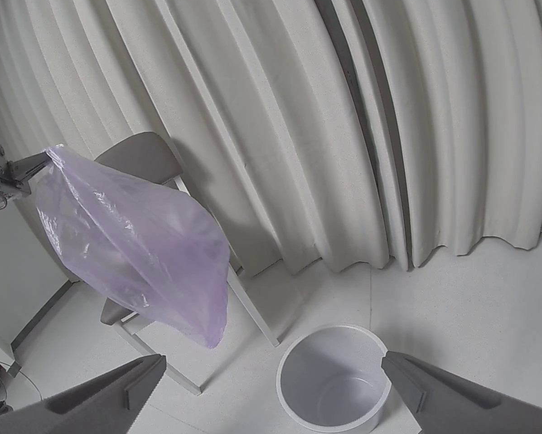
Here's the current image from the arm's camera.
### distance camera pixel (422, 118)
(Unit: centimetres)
57.2 centimetres

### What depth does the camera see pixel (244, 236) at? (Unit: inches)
40.9 inches

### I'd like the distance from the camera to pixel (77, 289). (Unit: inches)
83.8 inches

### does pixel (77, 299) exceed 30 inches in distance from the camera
yes

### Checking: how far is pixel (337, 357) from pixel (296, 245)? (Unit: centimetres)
52.6 centimetres

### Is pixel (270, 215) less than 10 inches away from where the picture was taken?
no

